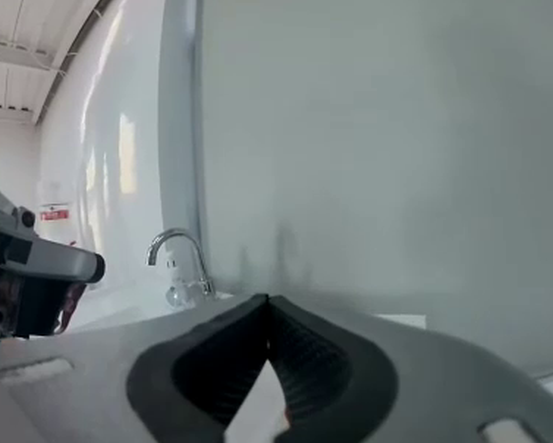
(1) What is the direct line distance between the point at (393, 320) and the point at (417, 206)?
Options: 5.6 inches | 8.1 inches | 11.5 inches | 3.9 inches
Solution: 11.5 inches
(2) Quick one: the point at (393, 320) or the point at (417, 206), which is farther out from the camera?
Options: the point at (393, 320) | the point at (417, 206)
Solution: the point at (417, 206)
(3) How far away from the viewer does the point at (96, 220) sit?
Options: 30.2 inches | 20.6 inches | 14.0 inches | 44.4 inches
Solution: 44.4 inches
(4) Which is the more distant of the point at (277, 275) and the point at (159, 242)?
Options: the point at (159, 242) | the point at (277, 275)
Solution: the point at (277, 275)
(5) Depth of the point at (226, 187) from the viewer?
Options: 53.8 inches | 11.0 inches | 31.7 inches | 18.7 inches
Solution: 31.7 inches
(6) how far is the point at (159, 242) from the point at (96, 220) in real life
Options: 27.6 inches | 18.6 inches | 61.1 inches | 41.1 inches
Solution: 41.1 inches
